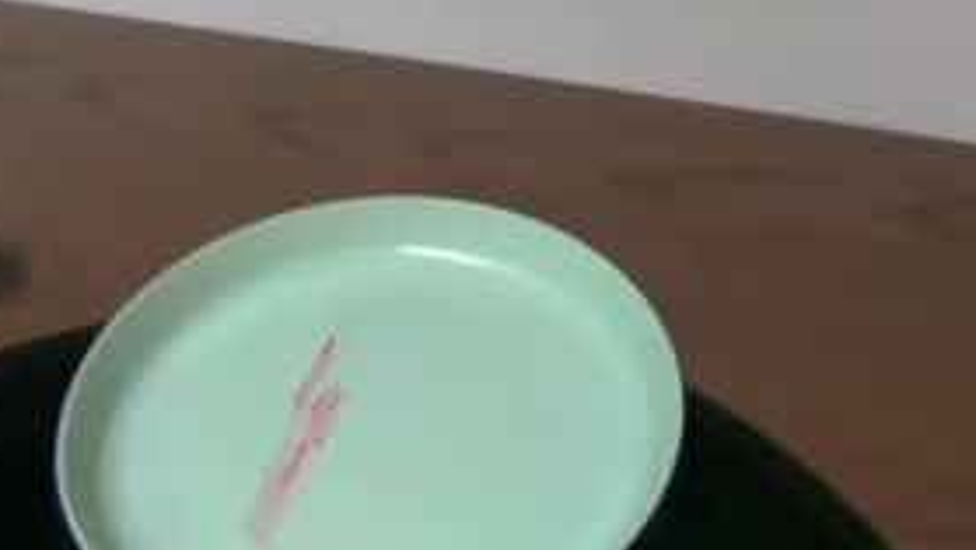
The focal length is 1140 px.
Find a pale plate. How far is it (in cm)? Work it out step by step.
Position in the image: (376, 408)
Edge pixels: (61, 496), (675, 373)
Span in the image = √((675 - 61)² + (496 - 373)²) = 626 px
Physical span ≈ 17.9 cm
Distance from the camera = focal length × physical span / span in the image = 1140 × 17.9 / 626 = 32.6 cm
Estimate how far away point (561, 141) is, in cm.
56.6
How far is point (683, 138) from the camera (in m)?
0.576
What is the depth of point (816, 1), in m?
0.576
